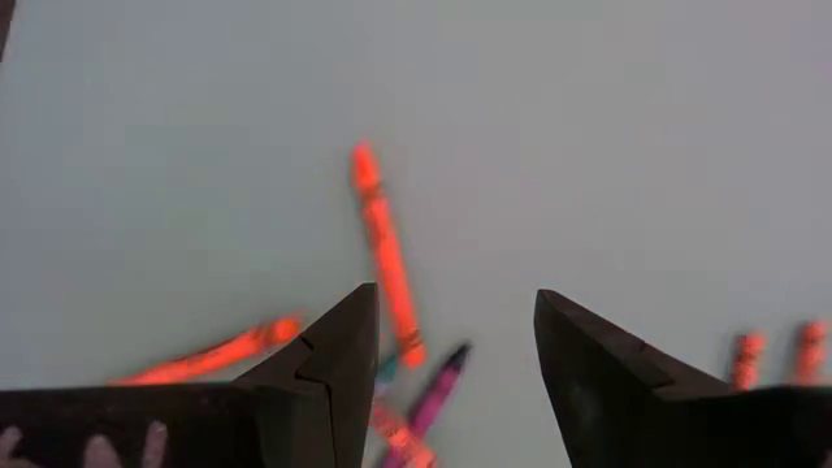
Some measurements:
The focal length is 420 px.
| distance from fingertips to the purple crayon at (436, 390) | 7.3 centimetres |
| depth to the orange crayon at (384, 254) | 16.1 centimetres |
| the orange crayon at (384, 254) L/R | left |
